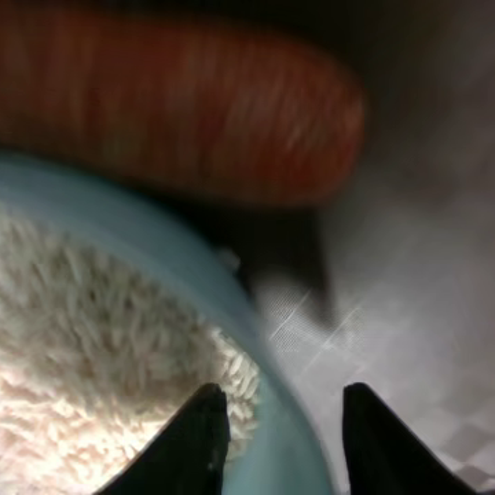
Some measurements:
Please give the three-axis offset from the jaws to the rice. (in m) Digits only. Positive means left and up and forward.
[0.050, 0.011, 0.003]

